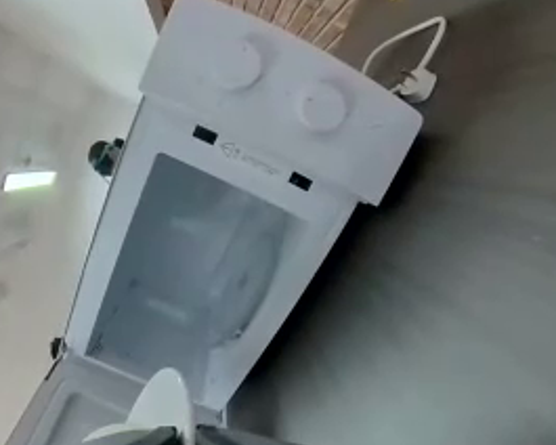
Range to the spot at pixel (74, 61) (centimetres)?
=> 280.3 cm
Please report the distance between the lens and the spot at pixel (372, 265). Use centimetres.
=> 30.8 cm
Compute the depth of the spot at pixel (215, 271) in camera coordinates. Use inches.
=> 24.6 in
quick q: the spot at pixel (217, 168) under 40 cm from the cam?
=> Yes
